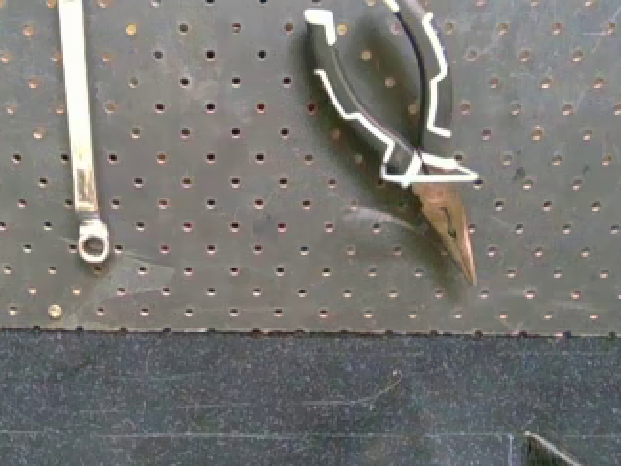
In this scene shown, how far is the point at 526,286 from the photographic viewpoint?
0.38 metres

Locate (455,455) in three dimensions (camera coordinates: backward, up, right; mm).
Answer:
(-300, -103, 66)

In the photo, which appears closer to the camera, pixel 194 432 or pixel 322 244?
pixel 194 432

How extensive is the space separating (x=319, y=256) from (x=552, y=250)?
0.13m

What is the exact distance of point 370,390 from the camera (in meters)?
0.33

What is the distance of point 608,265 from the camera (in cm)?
37.6

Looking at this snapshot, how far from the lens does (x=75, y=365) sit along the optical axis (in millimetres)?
324

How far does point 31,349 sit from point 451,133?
10.14 inches

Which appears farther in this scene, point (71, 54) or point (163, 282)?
point (163, 282)

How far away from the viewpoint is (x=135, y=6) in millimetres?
295

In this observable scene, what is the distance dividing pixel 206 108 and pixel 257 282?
0.10 m

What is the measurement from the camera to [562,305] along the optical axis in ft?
1.25

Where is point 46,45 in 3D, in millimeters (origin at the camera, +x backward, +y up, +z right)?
(-295, 94, -131)

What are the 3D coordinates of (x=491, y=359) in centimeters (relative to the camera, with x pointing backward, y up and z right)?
(-36.4, -7.0, 9.8)

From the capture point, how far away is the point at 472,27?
1.054 feet

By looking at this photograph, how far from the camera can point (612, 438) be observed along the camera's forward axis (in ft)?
1.05

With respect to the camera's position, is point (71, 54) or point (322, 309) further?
point (322, 309)

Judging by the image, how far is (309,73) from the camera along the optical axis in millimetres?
318

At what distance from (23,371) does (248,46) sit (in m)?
0.21

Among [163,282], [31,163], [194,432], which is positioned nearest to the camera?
[194,432]

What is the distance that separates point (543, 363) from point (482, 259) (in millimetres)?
65

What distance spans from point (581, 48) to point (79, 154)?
0.26 meters

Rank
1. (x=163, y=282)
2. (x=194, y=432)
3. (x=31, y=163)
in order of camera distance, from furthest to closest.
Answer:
1. (x=163, y=282)
2. (x=31, y=163)
3. (x=194, y=432)
